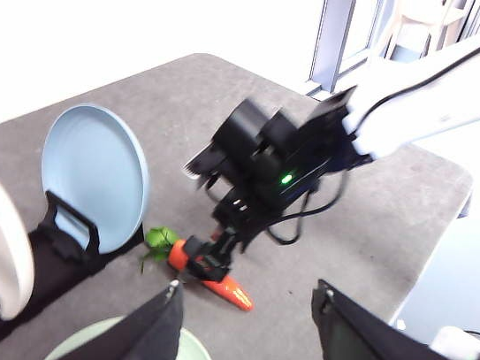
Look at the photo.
carrot position in the image ... (232, 291)
